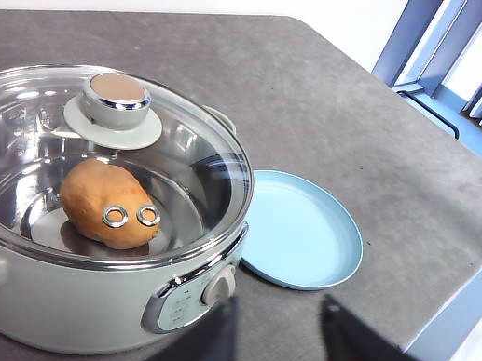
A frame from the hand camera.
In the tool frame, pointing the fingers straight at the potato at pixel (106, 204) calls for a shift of 15cm left and 4cm down.
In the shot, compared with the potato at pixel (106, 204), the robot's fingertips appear lower.
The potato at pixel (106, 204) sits 27cm from the gripper's fingertips.
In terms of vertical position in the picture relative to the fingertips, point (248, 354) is further down.
